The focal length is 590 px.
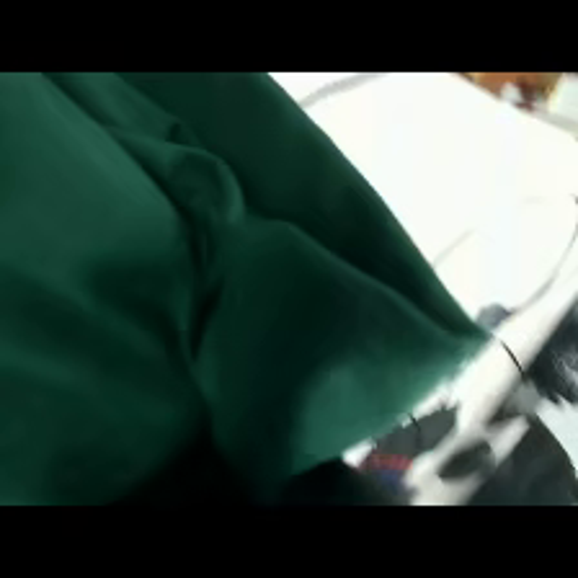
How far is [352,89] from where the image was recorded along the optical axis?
0.443 m

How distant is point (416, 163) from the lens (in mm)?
526

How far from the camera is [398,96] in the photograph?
18.88 inches

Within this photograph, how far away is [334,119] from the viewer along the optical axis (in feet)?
1.455

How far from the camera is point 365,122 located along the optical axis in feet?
1.529

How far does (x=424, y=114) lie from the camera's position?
50.7cm
